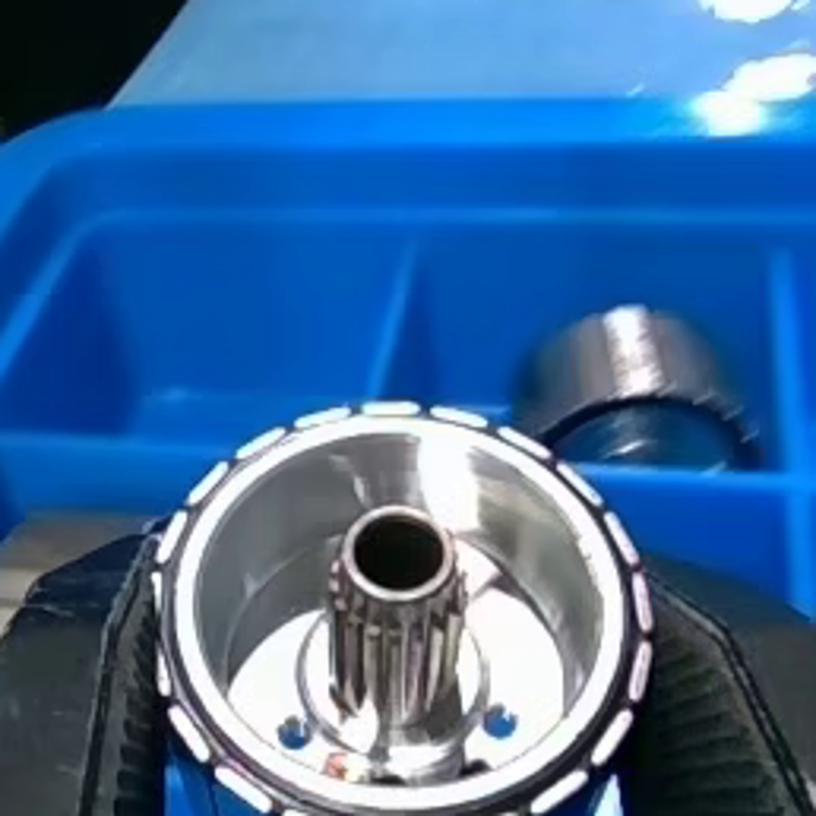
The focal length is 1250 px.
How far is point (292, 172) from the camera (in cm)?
18.6
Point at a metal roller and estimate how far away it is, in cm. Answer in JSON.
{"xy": [403, 602], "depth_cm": 7.7}
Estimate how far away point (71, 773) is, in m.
0.070
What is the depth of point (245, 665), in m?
0.088
